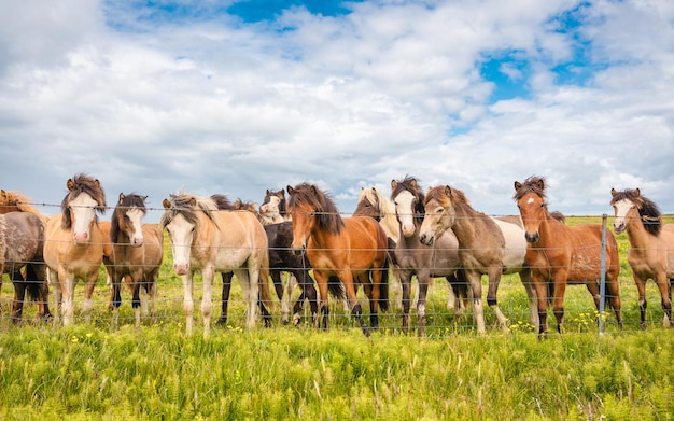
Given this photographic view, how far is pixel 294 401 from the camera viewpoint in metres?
4.38

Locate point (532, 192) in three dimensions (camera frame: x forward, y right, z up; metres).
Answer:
(7.93, 3.20, 0.30)

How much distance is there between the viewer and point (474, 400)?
442 centimetres

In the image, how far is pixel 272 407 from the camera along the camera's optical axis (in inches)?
160

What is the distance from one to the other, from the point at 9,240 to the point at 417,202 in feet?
25.2

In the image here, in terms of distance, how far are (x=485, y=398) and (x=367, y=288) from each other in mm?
5644

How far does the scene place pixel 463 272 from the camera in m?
9.89

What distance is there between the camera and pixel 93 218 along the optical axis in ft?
25.7

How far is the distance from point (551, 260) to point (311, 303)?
14.6 feet

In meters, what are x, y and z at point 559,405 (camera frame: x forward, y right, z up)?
(4.69, 2.15, -1.89)

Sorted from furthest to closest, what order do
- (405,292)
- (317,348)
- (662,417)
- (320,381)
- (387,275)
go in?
(387,275) → (405,292) → (317,348) → (320,381) → (662,417)

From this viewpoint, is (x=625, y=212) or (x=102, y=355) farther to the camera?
(x=625, y=212)

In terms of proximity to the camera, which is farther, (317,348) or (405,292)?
(405,292)

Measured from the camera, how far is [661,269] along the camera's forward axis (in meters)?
9.41

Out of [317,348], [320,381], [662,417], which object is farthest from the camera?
[317,348]

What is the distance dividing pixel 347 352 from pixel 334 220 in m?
3.29

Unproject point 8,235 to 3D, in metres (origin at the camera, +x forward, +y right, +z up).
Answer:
(9.23, -6.27, -0.47)

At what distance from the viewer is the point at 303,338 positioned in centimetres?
611

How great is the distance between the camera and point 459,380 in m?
4.75

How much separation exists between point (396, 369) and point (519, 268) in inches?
196

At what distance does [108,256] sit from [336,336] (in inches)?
212

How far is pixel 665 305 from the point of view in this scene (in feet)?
30.4
